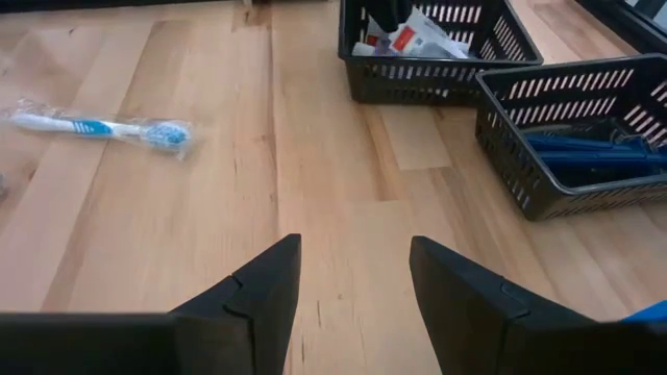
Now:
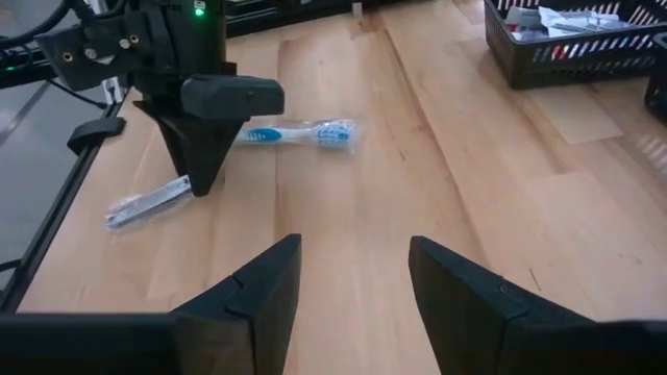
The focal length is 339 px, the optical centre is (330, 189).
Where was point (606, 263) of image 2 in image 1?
[390, 299]
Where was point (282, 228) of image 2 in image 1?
[78, 241]
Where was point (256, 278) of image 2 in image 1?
on the gripper
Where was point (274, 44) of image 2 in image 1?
[149, 22]
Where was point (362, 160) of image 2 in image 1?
[192, 168]
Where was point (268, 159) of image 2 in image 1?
[92, 156]
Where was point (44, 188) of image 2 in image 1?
out of view
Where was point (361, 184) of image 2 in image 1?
[181, 195]
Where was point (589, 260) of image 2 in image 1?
[376, 296]
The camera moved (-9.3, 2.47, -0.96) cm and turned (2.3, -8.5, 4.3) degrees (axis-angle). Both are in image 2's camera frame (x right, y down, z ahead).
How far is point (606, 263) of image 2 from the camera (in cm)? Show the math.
Match in image 1: (390, 299)
Lens distortion: small
Corrected for the turn = (390, 299) rotated by (-2.3, 8.5, -4.3) degrees = (454, 312)
Disparity in x = 454 - 606 = -152 px
Pixels from centre = 454 - 330 = 124 px
Depth = (focal length × move right - pixels from centre × move ahead) / disparity = (339 × (-9.3) - 124 × (-0.96)) / (-152) = (-3152.7 - (-119.04)) / (-152) = -3033.66 / (-152) = 20.0 cm
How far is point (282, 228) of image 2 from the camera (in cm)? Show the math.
Match in image 1: (78, 241)
Lens distortion: small
Corrected for the turn = (78, 241) rotated by (-2.3, 8.5, -4.3) degrees = (152, 265)
Disparity in x = 152 - 282 = -130 px
Pixels from centre = 152 - 330 = -178 px
Depth = (focal length × move right - pixels from centre × move ahead) / disparity = (339 × (-9.3) - (-178) × (-0.96)) / (-130) = (-3152.7 - 170.88) / (-130) = -3323.58 / (-130) = 25.6 cm
